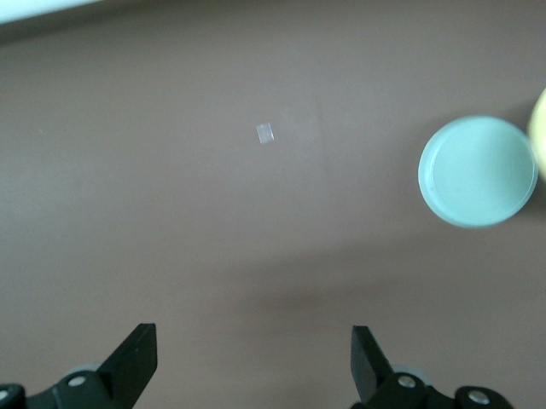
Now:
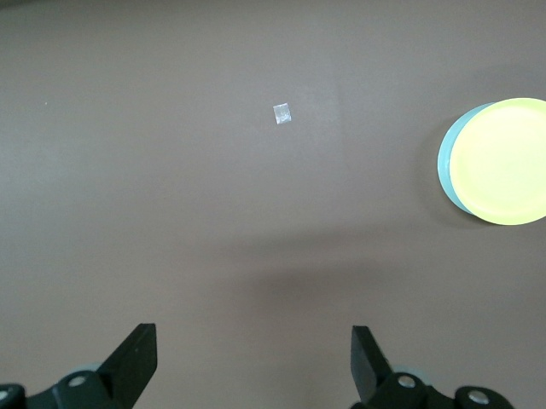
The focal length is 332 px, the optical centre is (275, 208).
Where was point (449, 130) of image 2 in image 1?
[427, 144]
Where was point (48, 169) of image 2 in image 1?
[42, 194]
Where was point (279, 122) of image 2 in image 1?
[262, 141]
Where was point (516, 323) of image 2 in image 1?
[505, 332]
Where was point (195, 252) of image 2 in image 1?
[185, 270]
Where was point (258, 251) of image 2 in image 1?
[247, 268]
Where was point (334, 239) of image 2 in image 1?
[321, 253]
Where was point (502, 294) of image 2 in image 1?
[489, 303]
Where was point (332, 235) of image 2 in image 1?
[318, 249]
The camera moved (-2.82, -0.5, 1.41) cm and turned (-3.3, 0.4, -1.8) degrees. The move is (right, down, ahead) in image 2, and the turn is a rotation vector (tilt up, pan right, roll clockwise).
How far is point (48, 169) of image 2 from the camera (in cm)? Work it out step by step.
Match in image 1: (42, 194)
Lens distortion: small
Without the rotation = (42, 194) rotated by (3.3, -0.4, 1.8) degrees = (38, 167)
Parallax in x = 38 - 48 = -10 px
Pixels from centre = 38 - 275 = -237 px
Depth = (focal length * move right - pixels from centre * move ahead) / parallax = (332 * (-2.82) - (-237) * 1.41) / (-10) = (-936.24 - (-334.17)) / (-10) = -602.07 / (-10) = 60.2 cm
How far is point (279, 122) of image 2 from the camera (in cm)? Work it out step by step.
Match in image 1: (262, 141)
Lens distortion: small
Without the rotation = (262, 141) rotated by (3.3, -0.4, 1.8) degrees = (262, 120)
Parallax in x = 262 - 279 = -17 px
Pixels from centre = 262 - 275 = -13 px
Depth = (focal length * move right - pixels from centre * move ahead) / parallax = (332 * (-2.82) - (-13) * 1.41) / (-17) = (-936.24 - (-18.33)) / (-17) = -917.91 / (-17) = 54.0 cm
